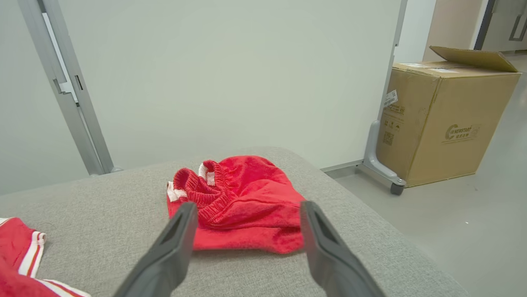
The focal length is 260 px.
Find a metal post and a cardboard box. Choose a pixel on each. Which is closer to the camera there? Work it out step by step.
Metal post: at (65, 89), depth ≈ 58.5 cm
Cardboard box: at (444, 115), depth ≈ 83.7 cm
Compare the depths: 58.5 < 83.7
Closer to the camera: metal post
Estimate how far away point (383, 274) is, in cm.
24.3
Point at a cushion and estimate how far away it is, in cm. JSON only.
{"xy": [247, 288], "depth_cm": 23.6}
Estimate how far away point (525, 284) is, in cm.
60.6
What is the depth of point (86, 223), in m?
0.315
